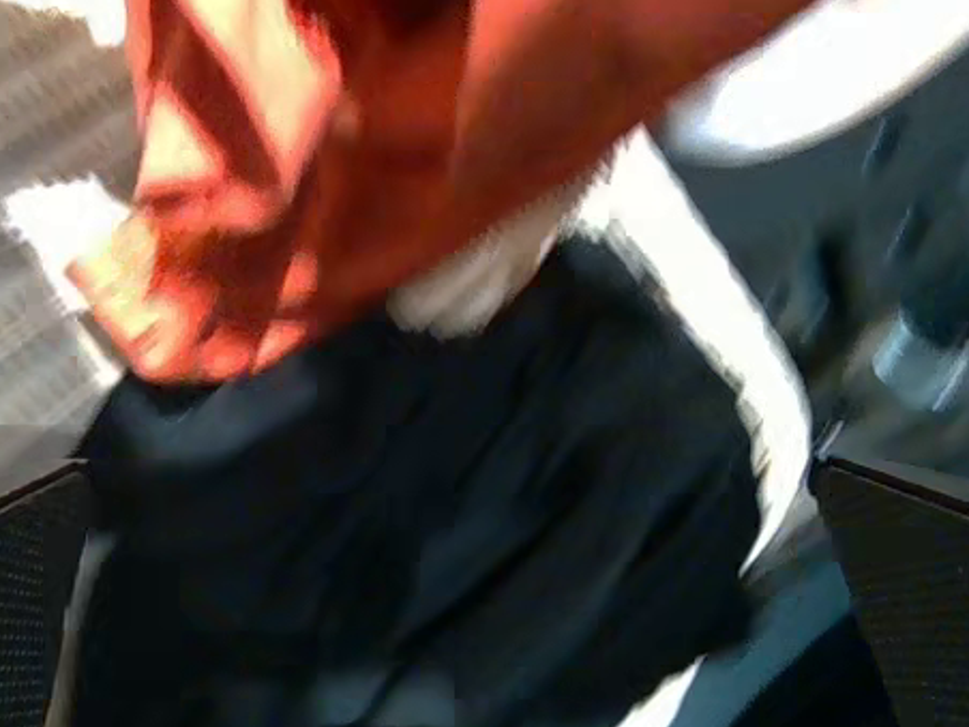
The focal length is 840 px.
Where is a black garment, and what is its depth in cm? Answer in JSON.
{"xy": [408, 562], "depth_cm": 24.5}
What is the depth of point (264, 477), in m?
0.238
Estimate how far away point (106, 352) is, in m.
0.264
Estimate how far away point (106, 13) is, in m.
0.281
